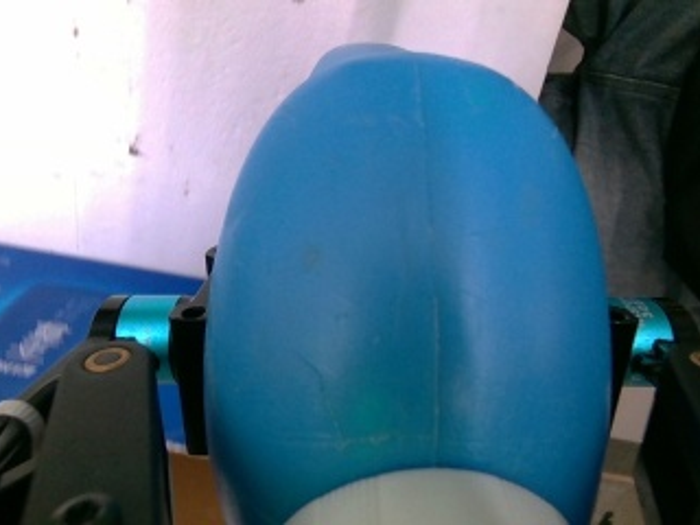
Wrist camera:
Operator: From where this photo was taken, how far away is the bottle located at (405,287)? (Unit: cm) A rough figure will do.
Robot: ~6 centimeters.
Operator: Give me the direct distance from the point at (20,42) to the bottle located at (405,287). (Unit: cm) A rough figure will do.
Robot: ~33 centimeters.
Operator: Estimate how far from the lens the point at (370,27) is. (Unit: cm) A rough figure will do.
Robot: ~29 centimeters.
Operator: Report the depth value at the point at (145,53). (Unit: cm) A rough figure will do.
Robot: ~29 centimeters.
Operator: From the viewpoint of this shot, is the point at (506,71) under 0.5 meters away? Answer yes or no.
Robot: Yes.
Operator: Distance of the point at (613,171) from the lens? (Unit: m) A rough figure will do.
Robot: ~0.41 meters.
